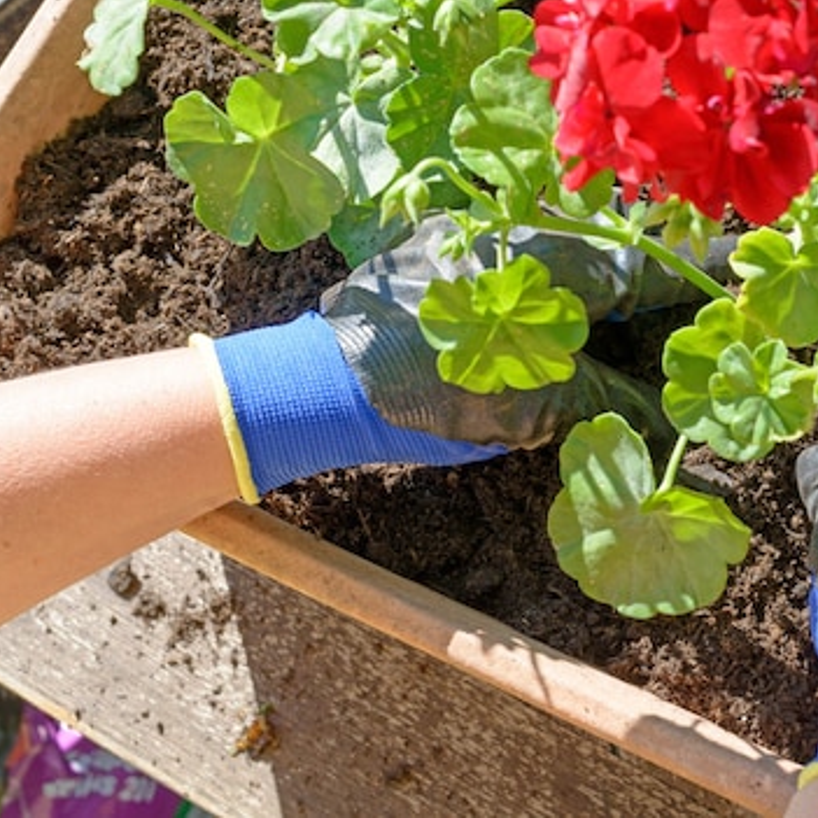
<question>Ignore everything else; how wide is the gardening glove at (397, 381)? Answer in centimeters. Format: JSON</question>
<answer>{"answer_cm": 9.0}</answer>
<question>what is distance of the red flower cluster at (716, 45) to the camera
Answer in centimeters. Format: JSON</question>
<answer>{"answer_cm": 77.0}</answer>
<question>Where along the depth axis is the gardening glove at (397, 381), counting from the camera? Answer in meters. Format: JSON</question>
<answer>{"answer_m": 1.010}</answer>
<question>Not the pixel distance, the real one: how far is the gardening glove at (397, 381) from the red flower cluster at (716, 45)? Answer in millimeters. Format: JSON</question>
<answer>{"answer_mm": 291}</answer>
